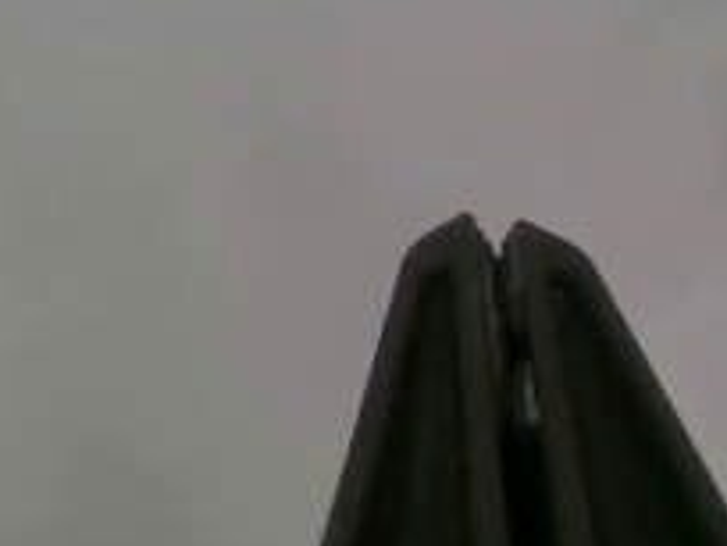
Between the white cabinet door located at [172, 112] and point [94, 337], the one closer to the camera is the white cabinet door located at [172, 112].
Point [315, 415] has a depth from the camera of 35.3 centimetres.
Measured from the camera, point [276, 529] is 39.5 centimetres away.
Looking through the camera, point [33, 419] is about 40.1 centimetres away.
Taking depth into account, the white cabinet door located at [172, 112] and point [315, 415] are 10.6 centimetres apart.
When point [297, 123] and point [301, 380] are compared by camera distance, the farther is point [301, 380].
